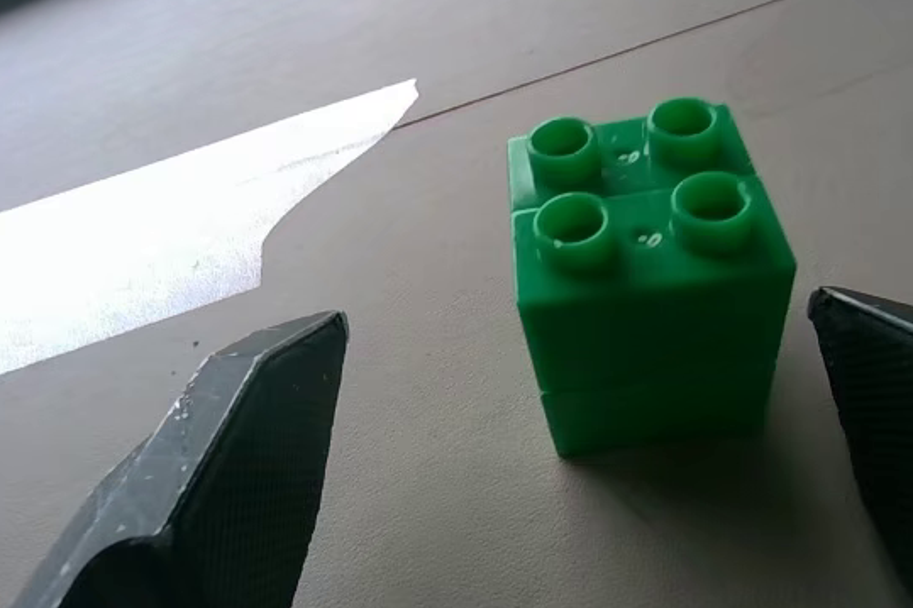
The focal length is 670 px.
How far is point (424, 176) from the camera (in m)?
0.160
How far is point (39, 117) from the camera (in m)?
0.218
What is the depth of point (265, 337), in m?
0.080
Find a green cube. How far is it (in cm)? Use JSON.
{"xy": [647, 275], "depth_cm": 7.9}
